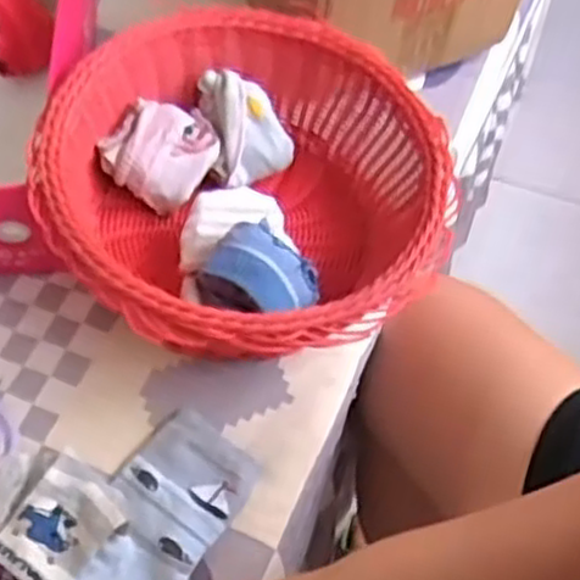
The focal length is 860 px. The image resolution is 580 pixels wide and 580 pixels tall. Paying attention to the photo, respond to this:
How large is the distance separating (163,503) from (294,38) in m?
0.357

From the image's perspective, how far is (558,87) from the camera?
59.78 inches

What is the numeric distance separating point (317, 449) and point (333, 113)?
0.929 ft

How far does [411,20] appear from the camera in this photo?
0.694 m

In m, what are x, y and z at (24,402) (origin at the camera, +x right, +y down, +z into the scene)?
(-0.185, 0.079, 0.584)

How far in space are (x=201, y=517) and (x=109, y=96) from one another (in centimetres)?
31.8

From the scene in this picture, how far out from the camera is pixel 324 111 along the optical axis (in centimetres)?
72.1

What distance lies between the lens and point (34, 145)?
0.577 metres

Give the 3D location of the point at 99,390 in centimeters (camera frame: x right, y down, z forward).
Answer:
(-13.6, 7.2, 59.8)

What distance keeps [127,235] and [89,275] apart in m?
0.116

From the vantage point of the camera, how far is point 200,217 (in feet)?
1.992

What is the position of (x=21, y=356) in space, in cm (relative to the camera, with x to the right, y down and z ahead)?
(-19.6, 4.9, 61.0)

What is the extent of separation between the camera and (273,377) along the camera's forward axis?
2.005ft

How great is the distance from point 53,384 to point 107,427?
0.171 ft

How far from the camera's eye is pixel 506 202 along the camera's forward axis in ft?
4.019

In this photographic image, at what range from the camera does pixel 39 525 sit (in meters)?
0.503

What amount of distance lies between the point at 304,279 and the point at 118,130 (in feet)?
0.616

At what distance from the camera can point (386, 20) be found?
684 millimetres
